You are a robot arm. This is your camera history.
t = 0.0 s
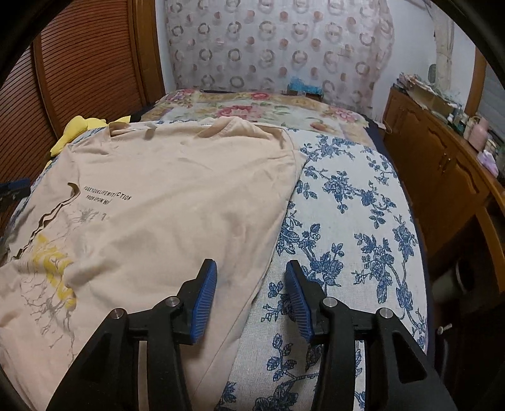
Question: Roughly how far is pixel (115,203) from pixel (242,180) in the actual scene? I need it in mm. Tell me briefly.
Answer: 122 mm

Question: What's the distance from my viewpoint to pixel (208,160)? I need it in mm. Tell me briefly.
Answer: 192 mm or so.

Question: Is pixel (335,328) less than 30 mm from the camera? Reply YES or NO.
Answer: NO

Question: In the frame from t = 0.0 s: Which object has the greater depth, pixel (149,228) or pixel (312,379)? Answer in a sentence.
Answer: Pixel (149,228) is deeper.

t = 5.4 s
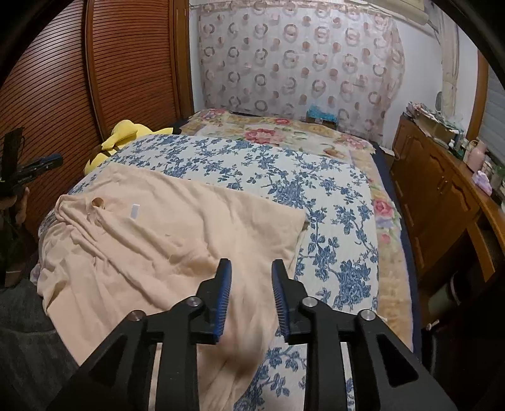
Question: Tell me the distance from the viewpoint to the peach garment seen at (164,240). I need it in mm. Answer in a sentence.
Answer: It's roughly 192 mm from the lens.

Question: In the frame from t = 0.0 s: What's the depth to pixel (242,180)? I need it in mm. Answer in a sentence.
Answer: That's 170 mm.

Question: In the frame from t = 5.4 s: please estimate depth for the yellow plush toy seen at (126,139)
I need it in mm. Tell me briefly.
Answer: 728 mm or so.

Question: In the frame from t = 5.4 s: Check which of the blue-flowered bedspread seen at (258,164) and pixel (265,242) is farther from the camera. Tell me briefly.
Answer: The blue-flowered bedspread seen at (258,164), by depth.

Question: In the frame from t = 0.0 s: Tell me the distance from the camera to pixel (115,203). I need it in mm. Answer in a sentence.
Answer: I'd say 157 mm.

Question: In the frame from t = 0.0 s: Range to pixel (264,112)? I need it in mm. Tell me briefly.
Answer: About 993 mm.

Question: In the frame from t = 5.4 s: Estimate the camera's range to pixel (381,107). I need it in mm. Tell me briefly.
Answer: Around 1534 mm.

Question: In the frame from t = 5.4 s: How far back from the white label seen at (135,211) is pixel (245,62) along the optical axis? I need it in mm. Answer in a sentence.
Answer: My estimate is 1513 mm.

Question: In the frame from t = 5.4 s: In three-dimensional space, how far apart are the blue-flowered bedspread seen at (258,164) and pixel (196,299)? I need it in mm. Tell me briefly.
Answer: Around 262 mm, point to point.

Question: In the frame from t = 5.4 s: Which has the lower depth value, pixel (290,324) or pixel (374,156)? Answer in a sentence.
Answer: Pixel (290,324) is nearer the lens.

